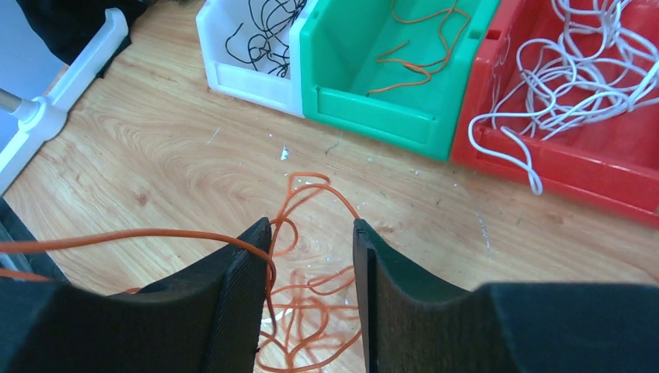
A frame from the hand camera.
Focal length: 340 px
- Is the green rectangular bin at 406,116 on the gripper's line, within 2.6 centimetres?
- no
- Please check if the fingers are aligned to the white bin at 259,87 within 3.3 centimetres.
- no
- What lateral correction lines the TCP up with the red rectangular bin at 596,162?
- 14.6 centimetres right
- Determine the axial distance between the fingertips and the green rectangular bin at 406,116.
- 9.7 centimetres
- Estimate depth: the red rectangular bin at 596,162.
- 17.1 centimetres
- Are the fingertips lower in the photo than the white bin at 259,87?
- yes
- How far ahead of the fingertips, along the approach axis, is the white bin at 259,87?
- 17.1 centimetres
